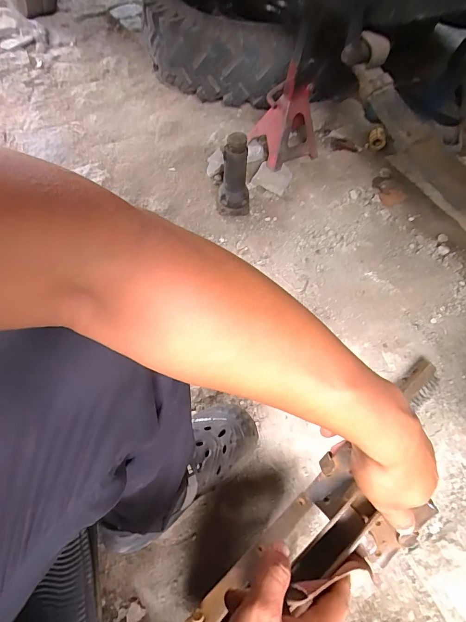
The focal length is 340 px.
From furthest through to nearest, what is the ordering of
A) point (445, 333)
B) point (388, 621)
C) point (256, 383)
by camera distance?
point (445, 333) → point (388, 621) → point (256, 383)

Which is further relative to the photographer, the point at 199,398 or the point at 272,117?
the point at 272,117

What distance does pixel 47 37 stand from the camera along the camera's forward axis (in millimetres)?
1304

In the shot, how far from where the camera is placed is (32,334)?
191 millimetres

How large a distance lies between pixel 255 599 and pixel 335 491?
0.13 meters

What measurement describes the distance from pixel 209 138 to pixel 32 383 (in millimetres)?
1076

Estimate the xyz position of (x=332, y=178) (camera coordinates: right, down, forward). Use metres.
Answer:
(0.286, -0.381, 0.989)

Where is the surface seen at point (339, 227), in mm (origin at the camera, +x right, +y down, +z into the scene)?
(280, -218, 904)

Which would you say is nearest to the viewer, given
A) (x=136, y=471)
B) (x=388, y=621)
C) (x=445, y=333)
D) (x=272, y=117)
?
(x=136, y=471)

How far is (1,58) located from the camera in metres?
1.32

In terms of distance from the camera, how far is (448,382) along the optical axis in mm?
693

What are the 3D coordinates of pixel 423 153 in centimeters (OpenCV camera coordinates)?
(37.9, -31.4, 68.8)

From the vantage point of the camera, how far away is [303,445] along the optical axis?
629 millimetres

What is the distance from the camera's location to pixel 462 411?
2.173 ft

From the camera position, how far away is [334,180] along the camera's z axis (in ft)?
3.23

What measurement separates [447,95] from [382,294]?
0.87m

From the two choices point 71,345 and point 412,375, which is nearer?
point 71,345

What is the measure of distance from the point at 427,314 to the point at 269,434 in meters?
0.46

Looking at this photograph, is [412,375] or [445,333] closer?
[412,375]

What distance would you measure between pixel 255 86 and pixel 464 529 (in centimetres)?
123.9

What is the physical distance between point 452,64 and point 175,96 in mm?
918

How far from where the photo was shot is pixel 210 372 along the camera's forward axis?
0.18m

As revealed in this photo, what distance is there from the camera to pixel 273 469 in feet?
1.96
